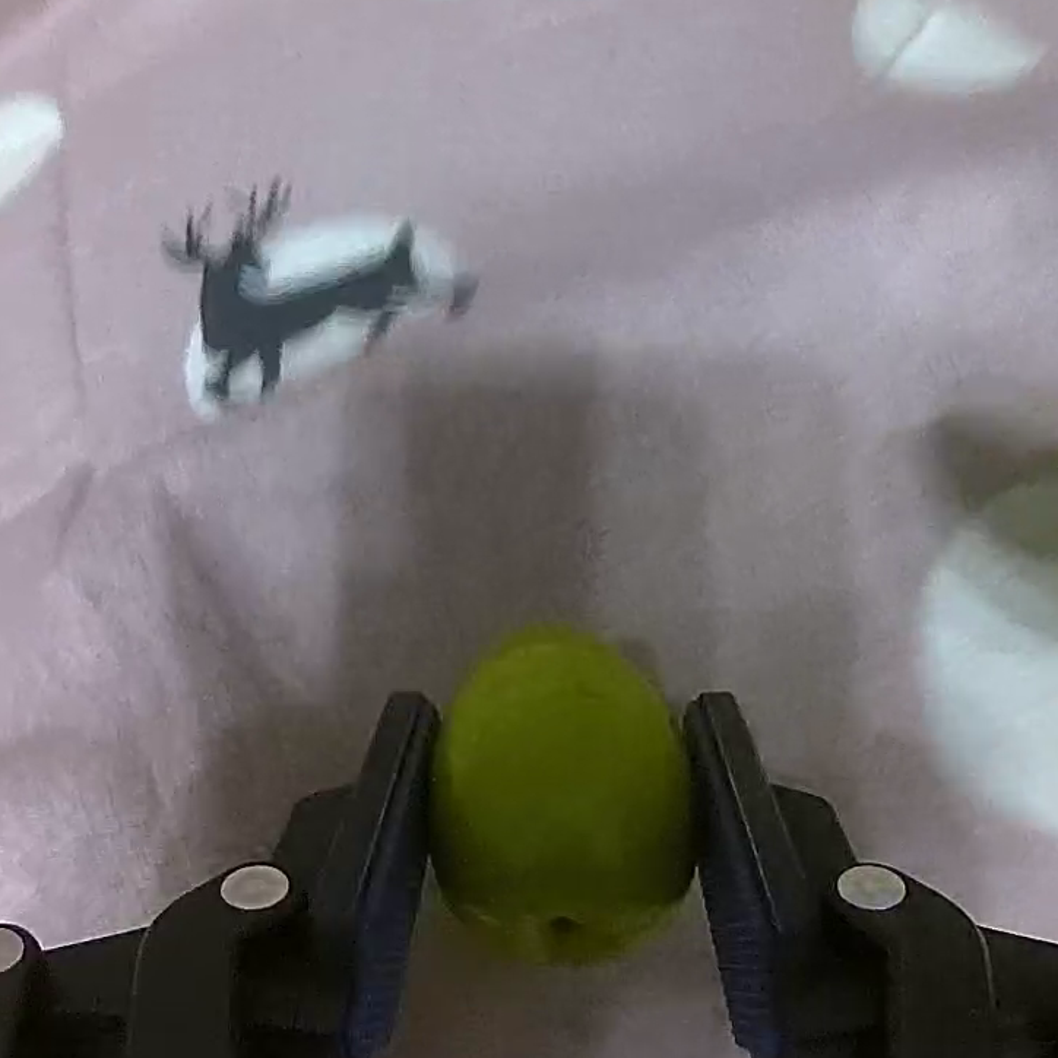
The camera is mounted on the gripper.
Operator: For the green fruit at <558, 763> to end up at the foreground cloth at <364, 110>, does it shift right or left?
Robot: Left
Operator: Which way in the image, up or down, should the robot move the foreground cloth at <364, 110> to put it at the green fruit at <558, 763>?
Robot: Down
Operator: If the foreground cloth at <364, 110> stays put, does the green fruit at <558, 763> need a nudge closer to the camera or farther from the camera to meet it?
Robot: Farther
